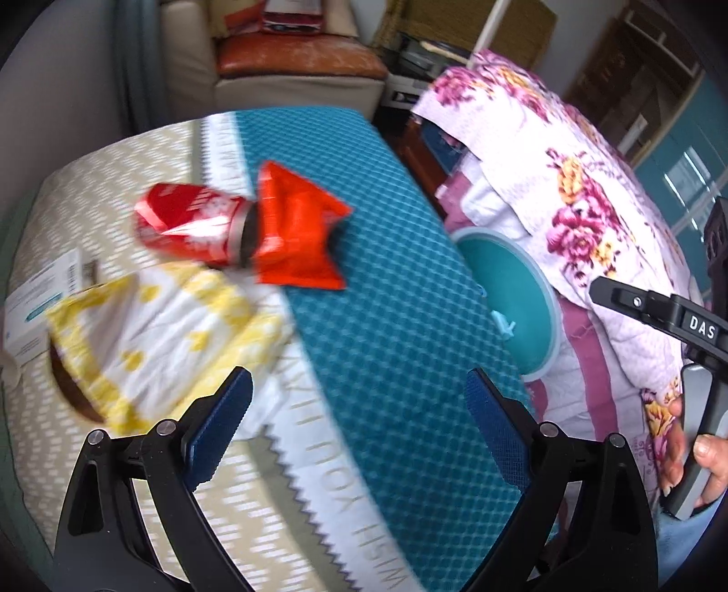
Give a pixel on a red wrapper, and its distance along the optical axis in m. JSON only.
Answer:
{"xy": [296, 239], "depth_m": 0.189}

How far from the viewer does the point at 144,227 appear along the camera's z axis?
0.16 metres

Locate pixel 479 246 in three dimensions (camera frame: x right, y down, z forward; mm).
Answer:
(196, -80, 411)

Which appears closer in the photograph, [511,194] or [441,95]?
[511,194]

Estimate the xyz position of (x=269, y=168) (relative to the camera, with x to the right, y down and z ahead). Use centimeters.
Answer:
(-7.0, -10.3, 20.1)

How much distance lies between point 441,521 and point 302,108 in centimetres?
50.9

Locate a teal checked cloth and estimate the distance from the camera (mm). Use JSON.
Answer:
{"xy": [401, 319], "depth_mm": 226}

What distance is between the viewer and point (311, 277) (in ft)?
0.69

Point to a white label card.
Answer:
[37, 301]

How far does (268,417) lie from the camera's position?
0.17 metres

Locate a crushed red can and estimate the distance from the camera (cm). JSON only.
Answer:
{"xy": [191, 223], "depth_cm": 16.5}

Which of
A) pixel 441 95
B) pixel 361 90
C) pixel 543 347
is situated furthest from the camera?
pixel 361 90

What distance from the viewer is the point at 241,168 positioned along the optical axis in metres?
0.26

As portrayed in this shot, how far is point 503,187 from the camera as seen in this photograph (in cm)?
47.4

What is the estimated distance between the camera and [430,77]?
114.9 cm

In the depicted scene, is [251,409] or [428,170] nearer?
[251,409]

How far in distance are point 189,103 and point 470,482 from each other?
1170 mm

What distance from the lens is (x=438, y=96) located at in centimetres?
59.2

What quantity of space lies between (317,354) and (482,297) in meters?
0.17

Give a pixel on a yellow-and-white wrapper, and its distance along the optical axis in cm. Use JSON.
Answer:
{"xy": [150, 337], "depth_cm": 14.3}

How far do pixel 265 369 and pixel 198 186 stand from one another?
0.15 metres

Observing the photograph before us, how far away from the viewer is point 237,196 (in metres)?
0.18
